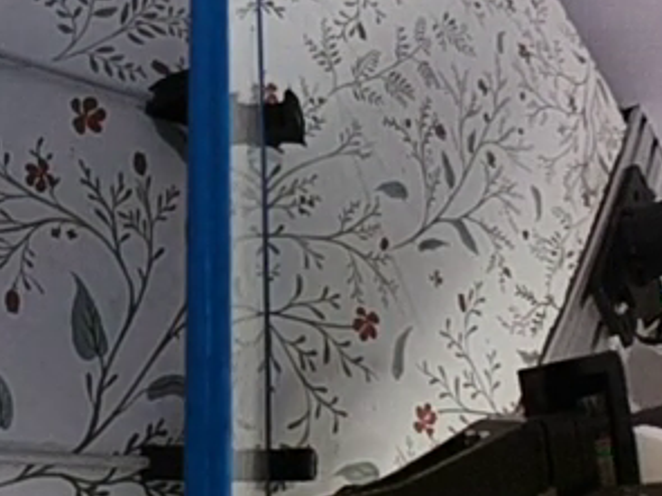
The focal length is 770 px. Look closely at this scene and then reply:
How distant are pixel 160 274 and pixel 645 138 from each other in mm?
630

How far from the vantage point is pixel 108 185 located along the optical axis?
0.29 metres

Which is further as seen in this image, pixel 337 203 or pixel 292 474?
pixel 337 203

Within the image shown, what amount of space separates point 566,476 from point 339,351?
0.539ft

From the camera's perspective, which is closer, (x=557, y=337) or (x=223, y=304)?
(x=223, y=304)

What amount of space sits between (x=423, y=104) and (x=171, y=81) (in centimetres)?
19.4

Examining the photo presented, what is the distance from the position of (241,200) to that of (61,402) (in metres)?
0.12

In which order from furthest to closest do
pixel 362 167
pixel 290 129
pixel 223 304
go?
pixel 362 167
pixel 290 129
pixel 223 304

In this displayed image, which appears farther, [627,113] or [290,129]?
[627,113]

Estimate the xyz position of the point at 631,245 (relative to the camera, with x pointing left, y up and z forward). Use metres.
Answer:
(-0.251, -0.001, 0.607)

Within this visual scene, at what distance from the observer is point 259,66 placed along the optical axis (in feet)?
1.21

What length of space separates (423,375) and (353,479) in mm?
76

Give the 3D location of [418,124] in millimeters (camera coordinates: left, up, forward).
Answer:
(-53, 73, 455)

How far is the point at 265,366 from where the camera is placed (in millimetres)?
323

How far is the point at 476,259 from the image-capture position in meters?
0.46

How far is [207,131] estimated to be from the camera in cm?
10.0

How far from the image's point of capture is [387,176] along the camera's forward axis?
41.9cm

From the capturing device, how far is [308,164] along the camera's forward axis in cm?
37.6

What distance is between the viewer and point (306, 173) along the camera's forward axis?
1.223ft

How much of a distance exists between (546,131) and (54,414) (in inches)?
17.81

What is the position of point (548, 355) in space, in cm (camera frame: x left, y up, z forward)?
(-14.7, -7.2, 49.8)

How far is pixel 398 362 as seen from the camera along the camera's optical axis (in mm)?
386

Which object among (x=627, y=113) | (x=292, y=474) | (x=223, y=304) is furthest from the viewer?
(x=627, y=113)
